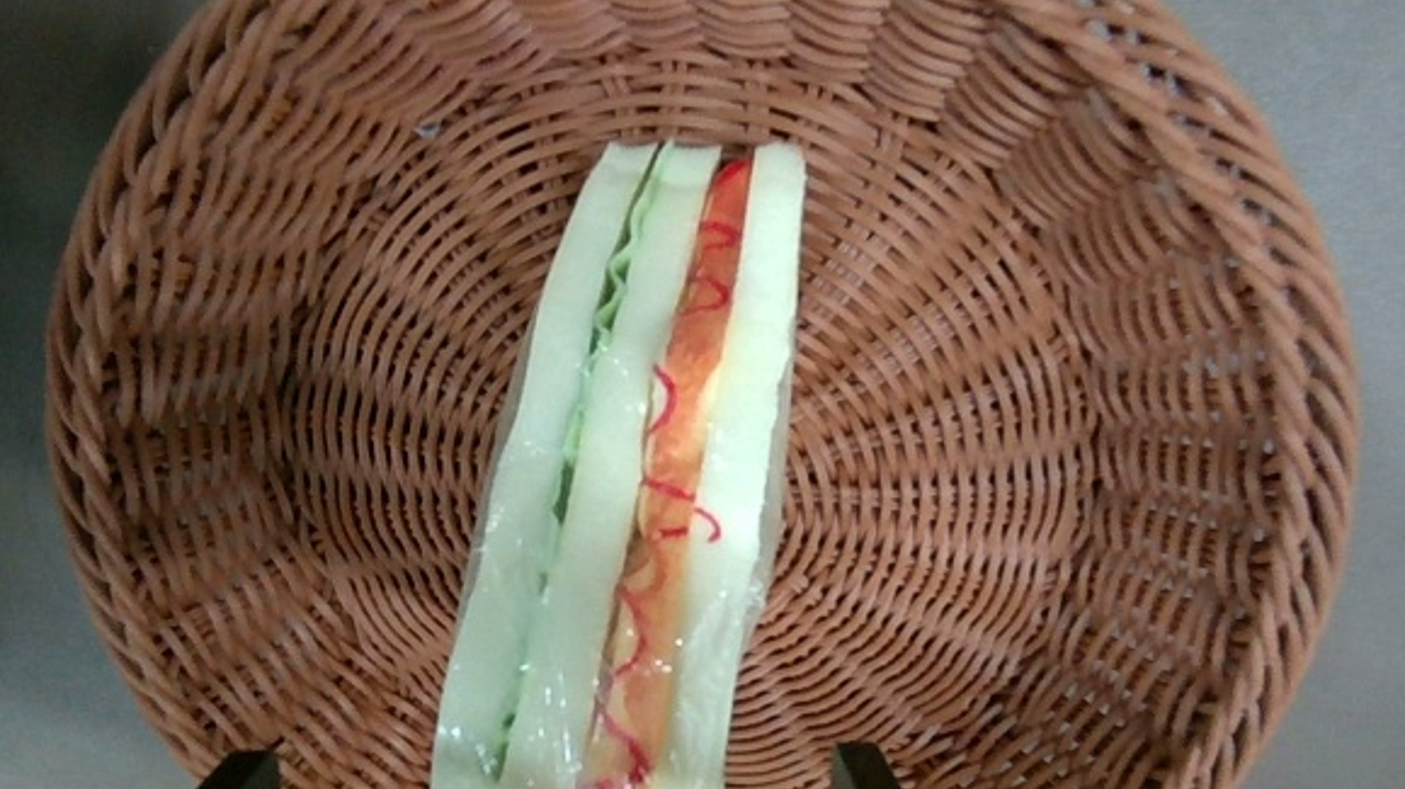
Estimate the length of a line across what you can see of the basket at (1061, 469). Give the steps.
True span ≈ 28.5 cm
Edge pixels: (49, 439), (1357, 439)
Apparent span = 1357 - 49 = 1308 px
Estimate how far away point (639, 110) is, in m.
0.221
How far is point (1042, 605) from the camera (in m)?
0.257
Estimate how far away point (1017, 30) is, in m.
0.174
